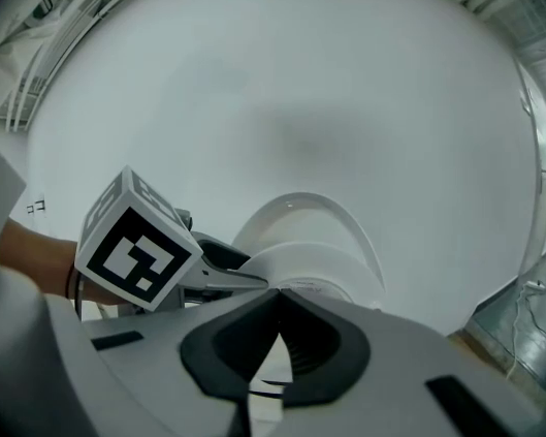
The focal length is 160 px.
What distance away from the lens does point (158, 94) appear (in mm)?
381

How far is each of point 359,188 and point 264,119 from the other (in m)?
0.323

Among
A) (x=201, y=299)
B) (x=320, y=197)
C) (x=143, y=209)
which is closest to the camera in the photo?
(x=143, y=209)

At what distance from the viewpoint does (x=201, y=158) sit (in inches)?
16.17

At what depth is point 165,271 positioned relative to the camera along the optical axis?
9.9 cm

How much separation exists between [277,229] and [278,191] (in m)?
0.104

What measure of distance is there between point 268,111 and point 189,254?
419mm

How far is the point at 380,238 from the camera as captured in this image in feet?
1.340

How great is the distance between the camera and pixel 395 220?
395mm

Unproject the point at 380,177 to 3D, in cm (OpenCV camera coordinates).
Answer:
(30.4, -11.6, 37.7)

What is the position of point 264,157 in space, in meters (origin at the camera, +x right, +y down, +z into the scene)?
(-0.023, -0.163, 0.397)

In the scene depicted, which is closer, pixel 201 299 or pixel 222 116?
pixel 201 299

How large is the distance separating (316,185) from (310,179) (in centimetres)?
2.4

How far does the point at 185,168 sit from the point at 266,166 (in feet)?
0.815

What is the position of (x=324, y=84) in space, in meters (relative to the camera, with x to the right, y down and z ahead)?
(0.144, -0.381, 0.341)

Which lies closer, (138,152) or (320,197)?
(320,197)

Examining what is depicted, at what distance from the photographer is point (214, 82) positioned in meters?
0.364

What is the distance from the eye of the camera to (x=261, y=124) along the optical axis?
38.1 cm

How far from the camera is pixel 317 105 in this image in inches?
14.07

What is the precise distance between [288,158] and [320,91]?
0.221 m

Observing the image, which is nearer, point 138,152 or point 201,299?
point 201,299

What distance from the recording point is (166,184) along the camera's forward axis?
1.428 ft

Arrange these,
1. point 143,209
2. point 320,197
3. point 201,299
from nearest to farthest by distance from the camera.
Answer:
point 143,209 → point 201,299 → point 320,197
